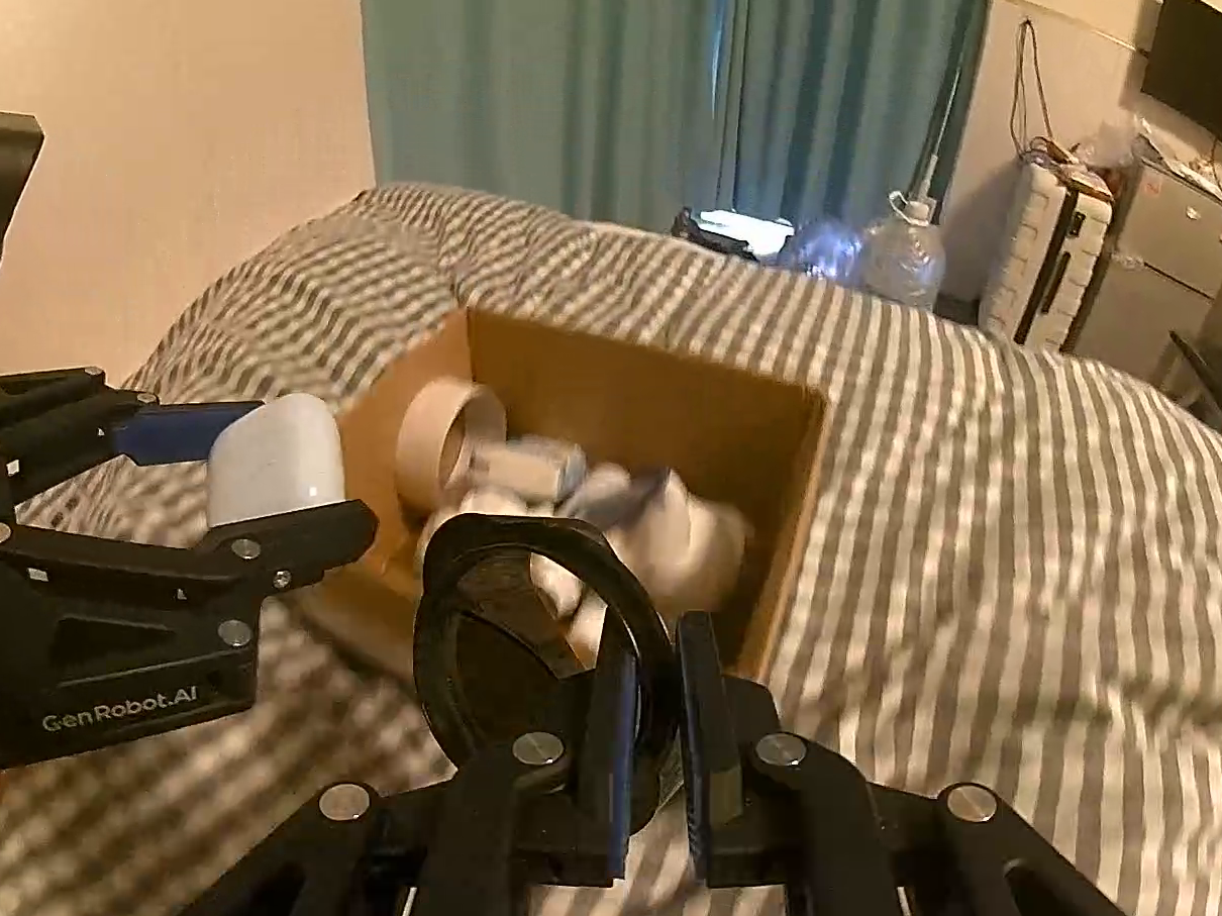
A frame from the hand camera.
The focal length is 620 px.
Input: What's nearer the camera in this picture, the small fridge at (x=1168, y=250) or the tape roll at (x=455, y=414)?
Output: The tape roll
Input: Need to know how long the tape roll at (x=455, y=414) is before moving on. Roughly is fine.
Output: About 0.08 meters
